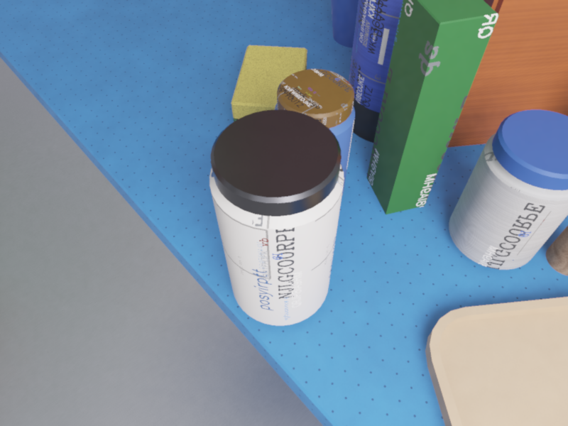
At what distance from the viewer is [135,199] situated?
41.4 cm

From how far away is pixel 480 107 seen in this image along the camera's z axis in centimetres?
41.4

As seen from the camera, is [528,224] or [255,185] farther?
[528,224]

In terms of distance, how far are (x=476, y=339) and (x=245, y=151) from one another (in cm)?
22.4

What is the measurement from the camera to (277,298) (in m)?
0.294

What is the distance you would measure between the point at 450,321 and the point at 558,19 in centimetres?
25.4

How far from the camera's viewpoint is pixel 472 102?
407mm

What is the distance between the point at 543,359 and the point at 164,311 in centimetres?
117.7

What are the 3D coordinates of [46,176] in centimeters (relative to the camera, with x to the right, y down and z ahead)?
(-90.9, -14.0, 168.2)

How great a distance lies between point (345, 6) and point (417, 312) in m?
0.369

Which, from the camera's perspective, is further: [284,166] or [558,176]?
[558,176]

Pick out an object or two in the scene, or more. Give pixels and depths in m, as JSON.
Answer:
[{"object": "sponge", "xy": [264, 77], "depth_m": 0.482}, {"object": "jar", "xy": [515, 191], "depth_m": 0.293}]

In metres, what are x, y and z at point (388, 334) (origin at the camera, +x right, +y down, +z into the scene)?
(0.079, 0.091, 0.331)

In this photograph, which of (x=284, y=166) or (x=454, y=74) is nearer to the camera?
(x=284, y=166)

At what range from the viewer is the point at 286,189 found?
22.1 centimetres

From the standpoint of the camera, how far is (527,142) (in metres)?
0.292

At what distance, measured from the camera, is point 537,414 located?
293 mm

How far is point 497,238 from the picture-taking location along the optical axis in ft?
1.083
